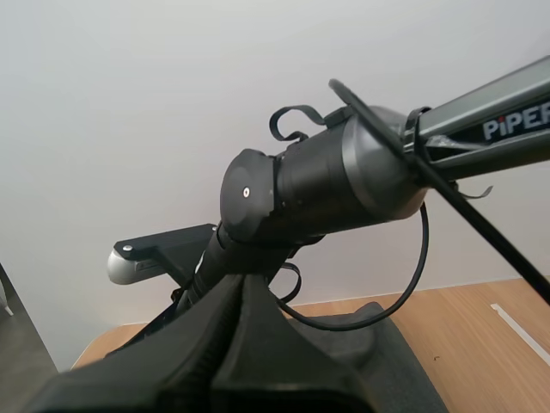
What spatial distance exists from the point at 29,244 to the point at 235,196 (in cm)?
49.6

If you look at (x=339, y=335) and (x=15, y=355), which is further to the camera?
(x=15, y=355)

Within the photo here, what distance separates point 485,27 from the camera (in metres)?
0.425

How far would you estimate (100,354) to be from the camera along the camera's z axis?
1.746ft

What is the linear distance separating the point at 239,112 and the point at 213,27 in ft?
0.354

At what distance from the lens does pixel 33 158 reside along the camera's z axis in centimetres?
48.3

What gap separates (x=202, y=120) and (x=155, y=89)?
0.073m

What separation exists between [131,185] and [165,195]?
53mm

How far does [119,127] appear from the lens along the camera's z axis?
0.467 metres

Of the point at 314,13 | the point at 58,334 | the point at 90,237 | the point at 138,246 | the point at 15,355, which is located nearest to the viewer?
the point at 138,246

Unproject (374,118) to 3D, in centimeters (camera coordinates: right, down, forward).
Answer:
(5.1, -4.7, 18.0)

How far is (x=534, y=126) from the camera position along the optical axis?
134 mm

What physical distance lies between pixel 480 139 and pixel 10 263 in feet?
2.236

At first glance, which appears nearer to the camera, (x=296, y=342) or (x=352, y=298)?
(x=296, y=342)

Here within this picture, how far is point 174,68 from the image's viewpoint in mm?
437

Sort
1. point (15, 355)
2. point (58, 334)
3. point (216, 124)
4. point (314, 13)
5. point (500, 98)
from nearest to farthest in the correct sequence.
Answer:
point (500, 98), point (314, 13), point (216, 124), point (58, 334), point (15, 355)

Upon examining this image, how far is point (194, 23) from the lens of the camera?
41.7cm

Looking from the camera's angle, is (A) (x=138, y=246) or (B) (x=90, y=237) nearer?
(A) (x=138, y=246)

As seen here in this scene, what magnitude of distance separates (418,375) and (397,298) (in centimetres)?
16.7

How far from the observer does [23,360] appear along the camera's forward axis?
1.519 m

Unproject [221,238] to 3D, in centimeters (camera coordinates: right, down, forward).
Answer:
(-4.2, 2.4, 23.8)

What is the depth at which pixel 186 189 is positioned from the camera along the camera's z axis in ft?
1.648

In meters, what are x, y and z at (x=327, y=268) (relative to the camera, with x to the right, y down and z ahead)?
(0.079, 0.106, 0.558)
